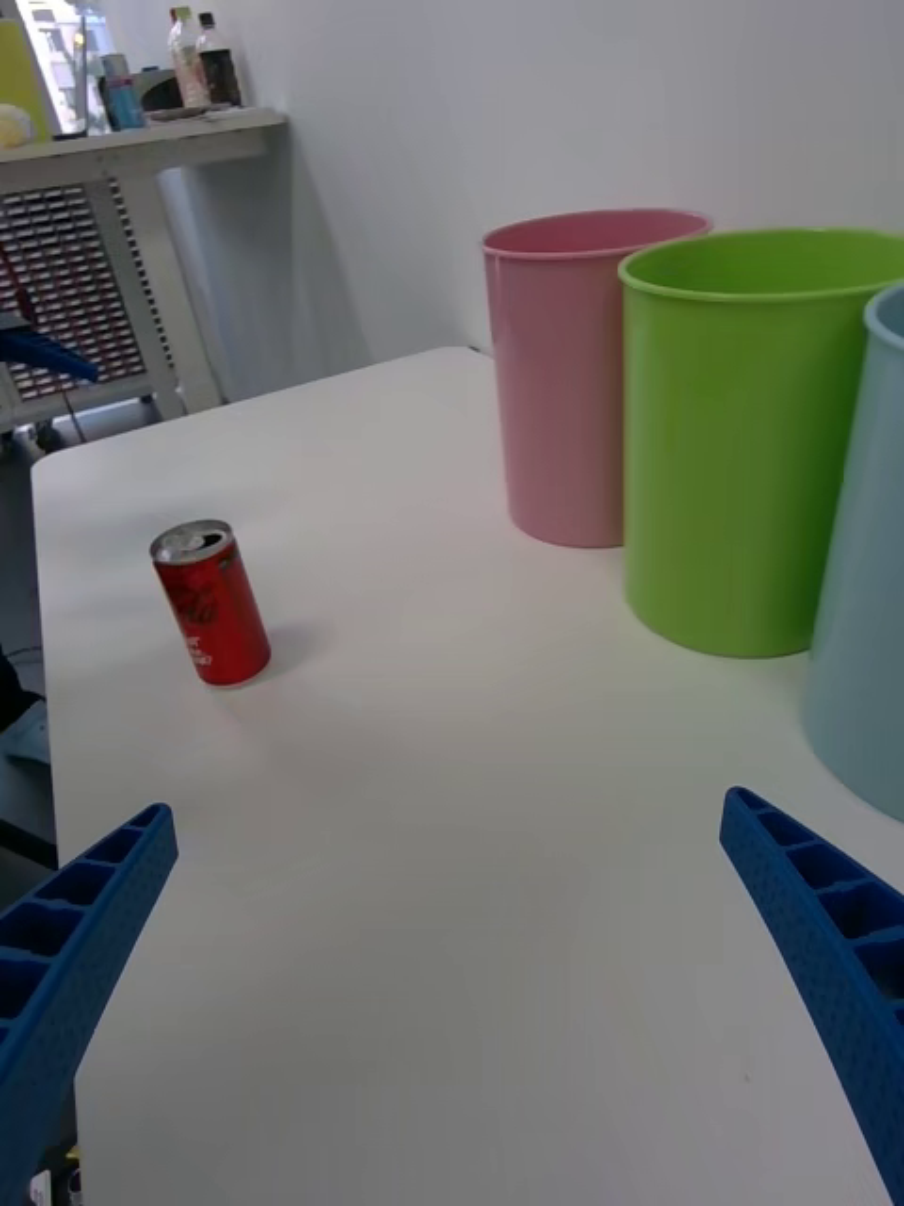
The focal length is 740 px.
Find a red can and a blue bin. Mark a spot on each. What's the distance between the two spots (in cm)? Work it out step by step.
Red can: at (206, 579), depth: about 44.7 cm
Blue bin: at (855, 688), depth: about 35.1 cm
Gap in the image plane: about 34.5 cm
Depth gap = 44.7 - 35.1 = 9.6 cm
Total distance = sqrt(gap in the image plane^2 + depth gap^2) = sqrt(34.5^2 + 9.6^2) = 35.8 cm
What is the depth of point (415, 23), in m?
0.94
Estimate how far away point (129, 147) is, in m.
1.39
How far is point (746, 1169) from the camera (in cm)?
25.3
